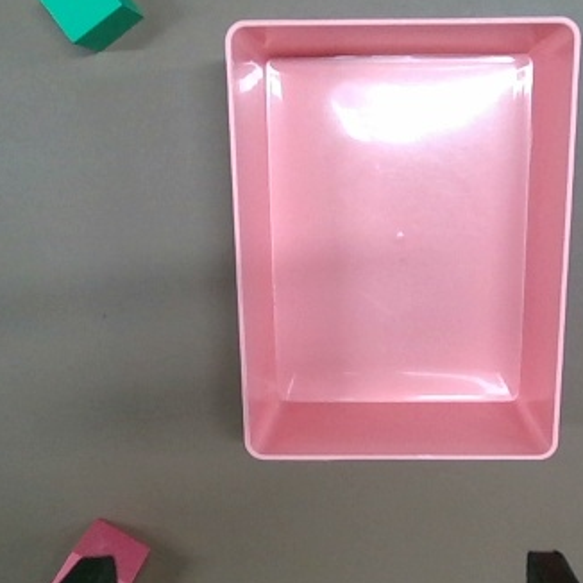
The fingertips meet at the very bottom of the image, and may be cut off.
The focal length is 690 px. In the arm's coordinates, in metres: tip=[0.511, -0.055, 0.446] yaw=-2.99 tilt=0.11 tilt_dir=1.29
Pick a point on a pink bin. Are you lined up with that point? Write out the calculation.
Pink bin: pixel (401, 236)
Spot straight below the gripper: (374, 268)
Gap right in the image ≈ 0.022 m
Gap up in the image ≈ 0.027 m
Image right, in the arm's axes = (cos(yaw), sin(yaw)) = (cos(-2.99), sin(-2.99)) = (-0.989, -0.151)
Image up, in the arm's axes = (-sin(yaw), cos(yaw)) = (0.151, -0.989)
Move = gap right · image right + gap up · image up = 0.022 · (-0.989, -0.151) + 0.027 · (0.151, -0.989) = (-0.018, -0.030) m
New position = tip + move = (0.511, -0.055) + (-0.018, -0.030) = (0.493, -0.085) m
Distance to move = √((-0.018)² + (-0.030)²) = 0.035 m
Lined up (within 0.02 m)? 0.035 ≥ 0.02, so no
